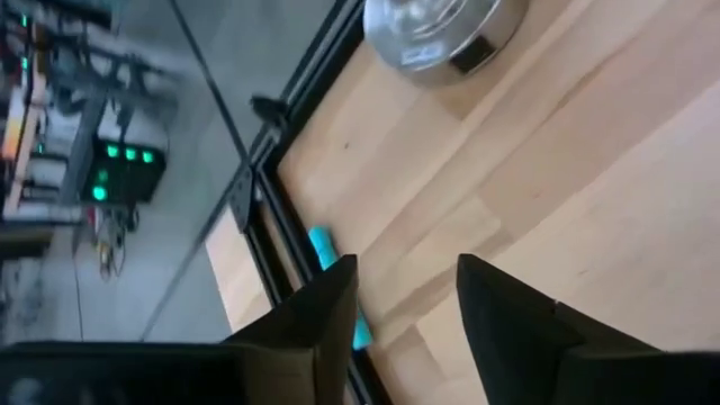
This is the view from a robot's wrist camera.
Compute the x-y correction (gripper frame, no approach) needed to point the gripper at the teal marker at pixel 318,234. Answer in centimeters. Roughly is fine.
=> 6cm to the left and 11cm down
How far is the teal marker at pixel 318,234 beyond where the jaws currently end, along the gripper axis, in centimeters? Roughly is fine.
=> 27cm
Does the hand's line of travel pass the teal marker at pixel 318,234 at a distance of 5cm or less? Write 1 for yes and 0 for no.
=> 0
